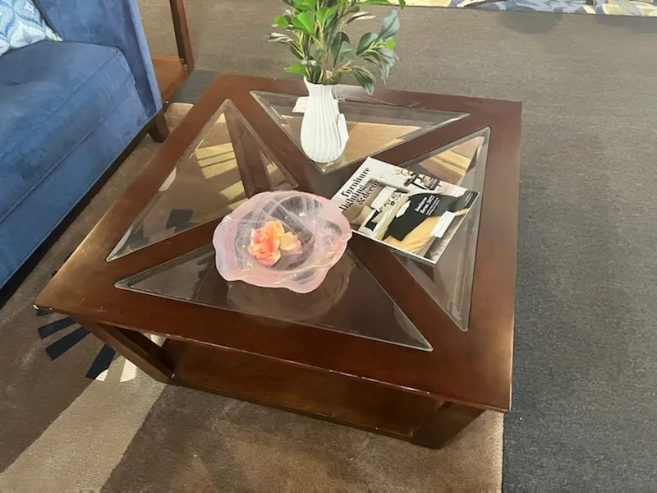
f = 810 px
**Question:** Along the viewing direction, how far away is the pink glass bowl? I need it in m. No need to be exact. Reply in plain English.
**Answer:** Measured from the camera, the pink glass bowl is 1.7 meters away.

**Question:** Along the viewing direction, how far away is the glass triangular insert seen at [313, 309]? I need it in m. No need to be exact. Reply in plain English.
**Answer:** Measured from the camera, the glass triangular insert seen at [313, 309] is 1.6 meters away.

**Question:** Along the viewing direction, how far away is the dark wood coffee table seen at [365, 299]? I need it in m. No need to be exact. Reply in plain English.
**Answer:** Measured from the camera, the dark wood coffee table seen at [365, 299] is 1.6 meters away.

